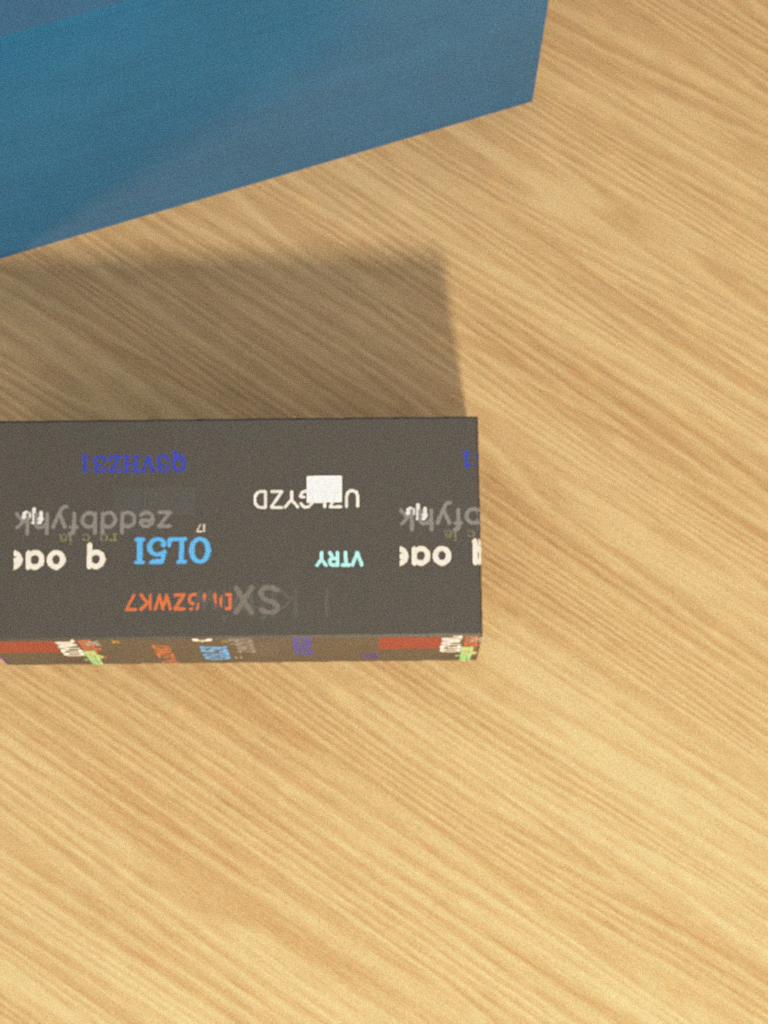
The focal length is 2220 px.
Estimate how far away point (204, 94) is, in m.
0.759
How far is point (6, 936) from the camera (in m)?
0.780
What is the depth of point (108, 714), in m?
0.798
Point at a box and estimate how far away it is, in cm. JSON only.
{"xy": [240, 540], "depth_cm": 76.3}
